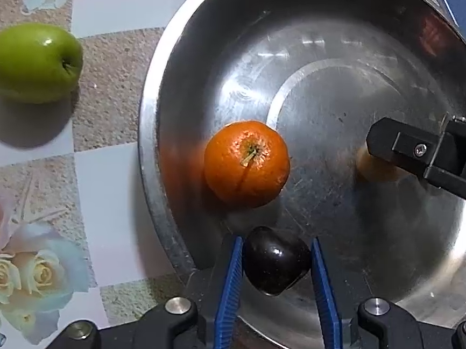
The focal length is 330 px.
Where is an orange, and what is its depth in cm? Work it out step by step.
Position in the image: (247, 164)
Opposite edges: (246, 121), (246, 207)
Apparent size = 207 − 121 = 86 px
Actual size ≈ 3.6 cm
Distance from the camera = focal length × actual size / apparent size = 330 × 3.6 / 86 = 13.8 cm
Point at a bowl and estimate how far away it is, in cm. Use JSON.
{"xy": [310, 43], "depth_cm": 19.1}
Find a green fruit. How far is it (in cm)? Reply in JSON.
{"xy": [29, 63], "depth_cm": 10.4}
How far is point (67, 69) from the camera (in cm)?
11.9
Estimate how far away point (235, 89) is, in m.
0.166
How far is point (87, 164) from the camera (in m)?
0.134
